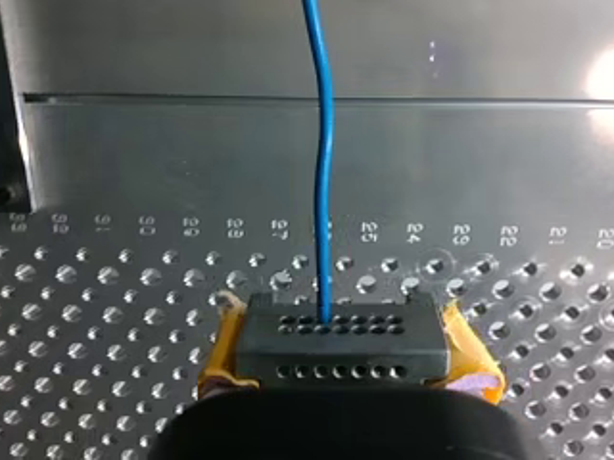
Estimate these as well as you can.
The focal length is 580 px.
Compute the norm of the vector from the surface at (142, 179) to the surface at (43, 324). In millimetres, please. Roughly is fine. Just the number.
91
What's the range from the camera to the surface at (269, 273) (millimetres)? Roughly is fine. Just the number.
263
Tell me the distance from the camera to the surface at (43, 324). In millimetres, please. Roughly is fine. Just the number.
283
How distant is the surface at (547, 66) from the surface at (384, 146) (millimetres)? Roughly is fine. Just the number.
70
